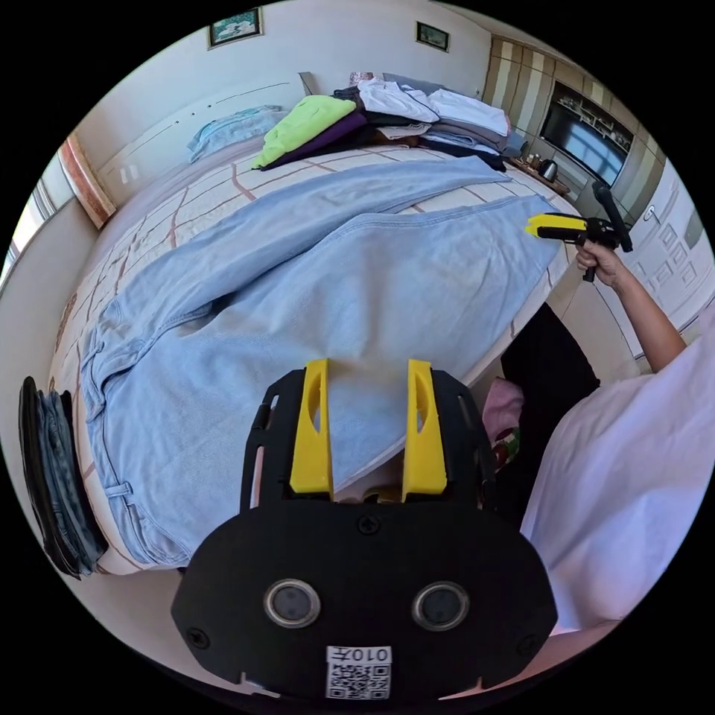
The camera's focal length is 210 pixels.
> nearer the camera? point <282, 229> or point <523, 392>
Point <282, 229>.
> How far is point <282, 229> away from point <261, 279> in mm?
Roughly 128 mm.
> Determine whether point <307, 351> is located at a distance greater than 300 mm from the camera. Return a boolean.
False
> Which is closer to where the photo was taken from, point <261, 279> or point <509, 238>?
Point <261, 279>.
> Which sits further from the lens, point <400, 252> or point <421, 195>?
Point <421, 195>.
